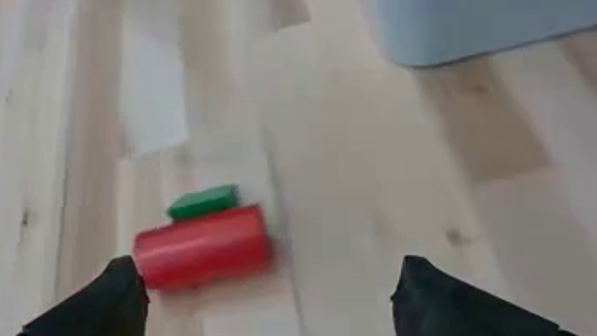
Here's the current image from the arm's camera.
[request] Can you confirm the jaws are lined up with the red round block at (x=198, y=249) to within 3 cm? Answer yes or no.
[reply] no
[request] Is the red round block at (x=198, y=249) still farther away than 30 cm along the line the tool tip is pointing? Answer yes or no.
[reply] no
